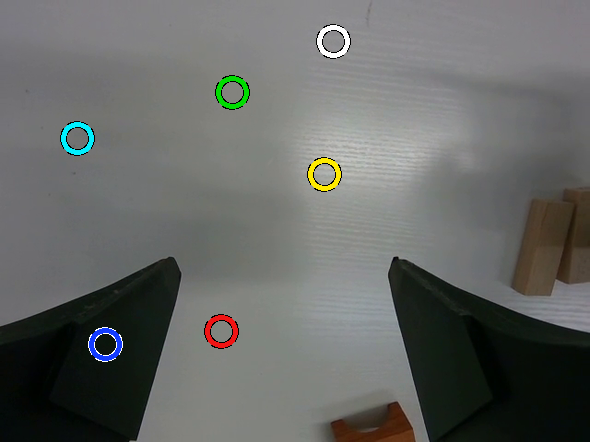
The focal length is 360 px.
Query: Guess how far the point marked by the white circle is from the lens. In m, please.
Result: 0.228 meters
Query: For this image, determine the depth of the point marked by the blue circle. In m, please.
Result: 0.092 meters
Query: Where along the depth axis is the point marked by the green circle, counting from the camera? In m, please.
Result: 0.227 meters
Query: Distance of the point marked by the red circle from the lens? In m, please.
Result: 0.265 meters
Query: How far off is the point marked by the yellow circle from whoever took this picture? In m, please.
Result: 0.247 meters
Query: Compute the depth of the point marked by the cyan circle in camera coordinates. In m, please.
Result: 0.222 meters
